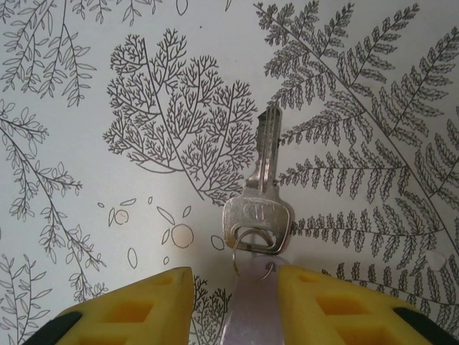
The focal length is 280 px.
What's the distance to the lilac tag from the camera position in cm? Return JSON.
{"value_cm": 10.3}
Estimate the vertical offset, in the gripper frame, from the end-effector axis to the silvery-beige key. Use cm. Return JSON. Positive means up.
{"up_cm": 1.7}
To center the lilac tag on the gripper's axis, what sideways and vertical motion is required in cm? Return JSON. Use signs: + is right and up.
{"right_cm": 0.7, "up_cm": -2.2}
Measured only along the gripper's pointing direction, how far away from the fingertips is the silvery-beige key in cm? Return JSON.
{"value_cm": 1.7}
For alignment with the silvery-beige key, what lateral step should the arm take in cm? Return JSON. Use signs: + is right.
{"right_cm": 0.9}
